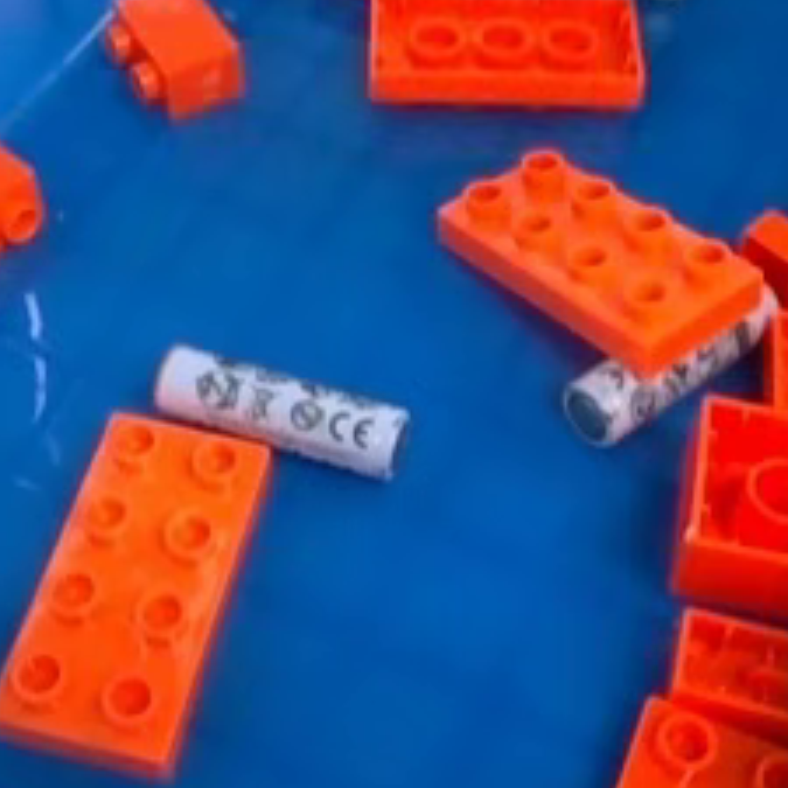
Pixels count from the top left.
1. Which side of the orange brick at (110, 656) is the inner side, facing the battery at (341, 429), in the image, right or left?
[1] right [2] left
1
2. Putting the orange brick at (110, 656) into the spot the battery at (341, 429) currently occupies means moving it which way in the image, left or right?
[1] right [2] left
1
